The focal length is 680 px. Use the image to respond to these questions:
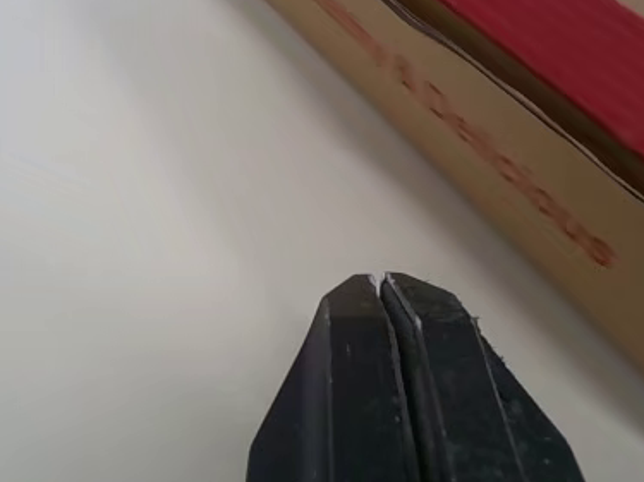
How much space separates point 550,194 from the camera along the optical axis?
124 mm

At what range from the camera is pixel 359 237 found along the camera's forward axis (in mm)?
152

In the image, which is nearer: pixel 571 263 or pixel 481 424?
pixel 481 424

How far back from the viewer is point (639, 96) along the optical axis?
0.108m

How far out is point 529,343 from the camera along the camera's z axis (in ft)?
0.441

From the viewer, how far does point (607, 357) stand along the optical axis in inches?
5.23

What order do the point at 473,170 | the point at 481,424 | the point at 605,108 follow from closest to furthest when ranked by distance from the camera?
the point at 481,424 → the point at 605,108 → the point at 473,170

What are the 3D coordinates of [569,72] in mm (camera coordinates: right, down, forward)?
(41, -28, 112)

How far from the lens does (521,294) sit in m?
0.141

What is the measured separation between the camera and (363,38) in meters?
0.160

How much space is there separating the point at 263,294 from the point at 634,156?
0.250ft

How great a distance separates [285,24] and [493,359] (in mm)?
156

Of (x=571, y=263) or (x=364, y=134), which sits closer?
(x=571, y=263)

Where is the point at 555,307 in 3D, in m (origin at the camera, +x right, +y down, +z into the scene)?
(0.048, 0.014, 0.139)

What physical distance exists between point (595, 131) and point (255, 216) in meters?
0.079

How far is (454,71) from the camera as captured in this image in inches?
5.18

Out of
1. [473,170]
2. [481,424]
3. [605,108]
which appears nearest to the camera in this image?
[481,424]

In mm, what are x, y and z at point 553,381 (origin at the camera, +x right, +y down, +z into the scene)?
(45, 27, 130)

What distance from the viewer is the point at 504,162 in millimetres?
133

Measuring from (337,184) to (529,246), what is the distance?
4.7cm

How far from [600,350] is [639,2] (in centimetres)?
6.6

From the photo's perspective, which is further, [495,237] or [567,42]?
[495,237]

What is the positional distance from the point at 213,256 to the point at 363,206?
0.036 meters
